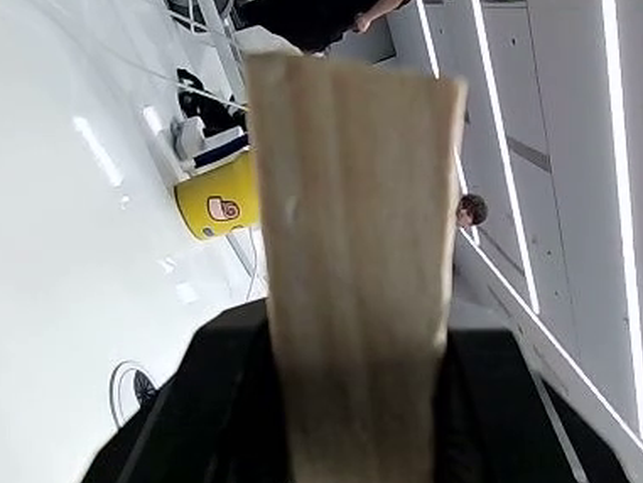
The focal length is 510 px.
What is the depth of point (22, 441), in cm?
21.7
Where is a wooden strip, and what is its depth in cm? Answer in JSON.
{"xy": [351, 139], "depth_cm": 6.3}
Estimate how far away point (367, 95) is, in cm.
6.2
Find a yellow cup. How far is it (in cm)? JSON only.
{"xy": [216, 201], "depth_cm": 53.7}
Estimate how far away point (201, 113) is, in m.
0.725
